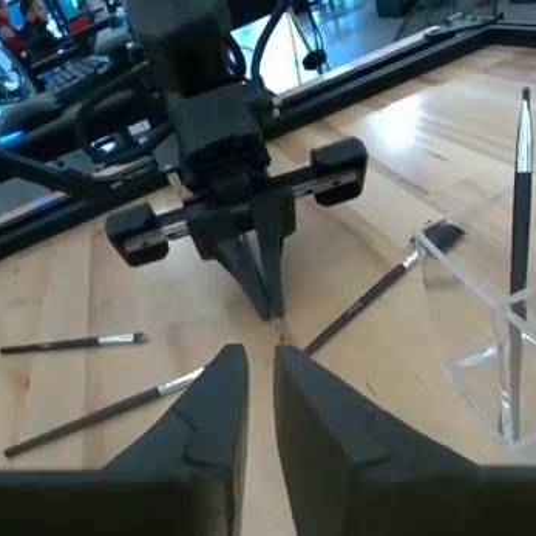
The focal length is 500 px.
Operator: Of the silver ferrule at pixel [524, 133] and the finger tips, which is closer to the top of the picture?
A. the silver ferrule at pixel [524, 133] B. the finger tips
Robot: A. the silver ferrule at pixel [524, 133]
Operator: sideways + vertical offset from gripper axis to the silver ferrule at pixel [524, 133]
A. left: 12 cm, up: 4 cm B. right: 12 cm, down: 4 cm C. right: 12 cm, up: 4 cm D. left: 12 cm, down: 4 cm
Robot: C. right: 12 cm, up: 4 cm
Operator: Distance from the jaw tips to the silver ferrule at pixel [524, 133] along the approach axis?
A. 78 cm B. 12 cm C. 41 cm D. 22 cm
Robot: B. 12 cm
